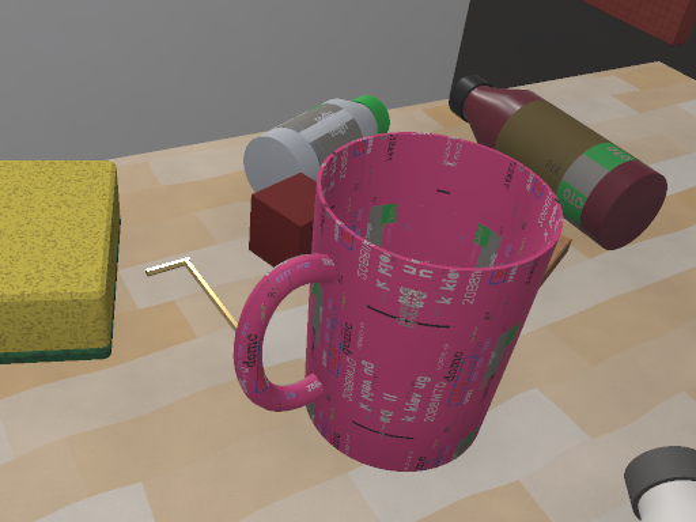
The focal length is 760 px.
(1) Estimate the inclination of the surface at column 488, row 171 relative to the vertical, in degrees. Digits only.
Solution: 1
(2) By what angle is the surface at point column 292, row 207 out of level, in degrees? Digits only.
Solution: 0
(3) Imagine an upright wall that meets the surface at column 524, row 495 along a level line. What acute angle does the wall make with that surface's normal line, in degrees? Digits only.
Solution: 0
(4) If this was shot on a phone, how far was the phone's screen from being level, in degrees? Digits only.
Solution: 52
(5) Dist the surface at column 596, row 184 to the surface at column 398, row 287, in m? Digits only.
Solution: 0.221
